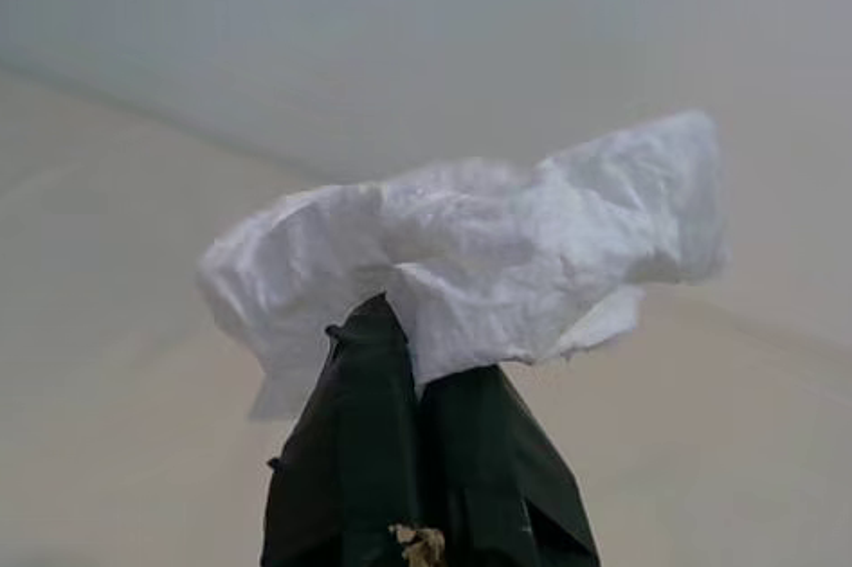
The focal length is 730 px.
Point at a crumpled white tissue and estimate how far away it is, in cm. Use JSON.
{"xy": [474, 254], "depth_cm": 8.8}
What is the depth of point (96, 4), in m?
0.831
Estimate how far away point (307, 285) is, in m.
0.113
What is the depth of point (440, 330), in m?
0.080
